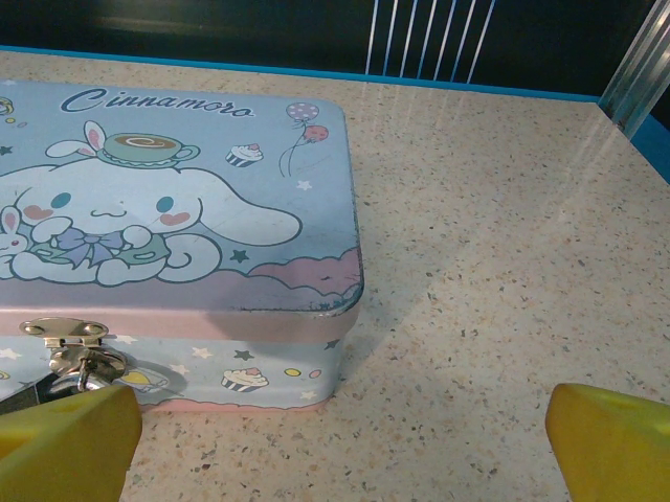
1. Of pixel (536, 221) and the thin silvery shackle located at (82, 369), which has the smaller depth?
thin silvery shackle located at (82, 369)
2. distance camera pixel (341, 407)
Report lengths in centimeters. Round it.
17
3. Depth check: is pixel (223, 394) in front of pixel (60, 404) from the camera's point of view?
Nope
